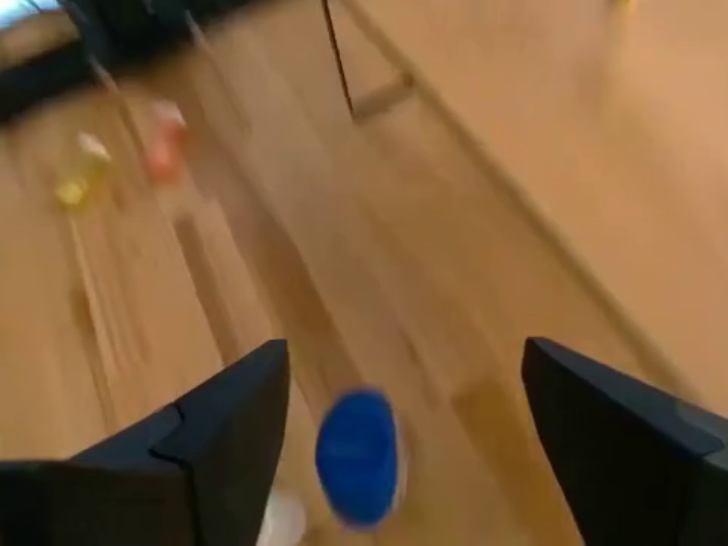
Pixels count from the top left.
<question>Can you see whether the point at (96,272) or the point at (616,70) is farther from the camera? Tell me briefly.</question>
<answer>Looks like the point at (96,272).</answer>
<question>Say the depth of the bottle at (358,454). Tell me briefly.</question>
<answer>Around 0.240 meters.</answer>
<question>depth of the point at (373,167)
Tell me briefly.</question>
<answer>0.420 meters, roughly.</answer>
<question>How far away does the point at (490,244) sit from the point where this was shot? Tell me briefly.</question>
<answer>Maybe 0.372 meters.</answer>
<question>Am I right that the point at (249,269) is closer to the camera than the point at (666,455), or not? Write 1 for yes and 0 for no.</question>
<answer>0</answer>
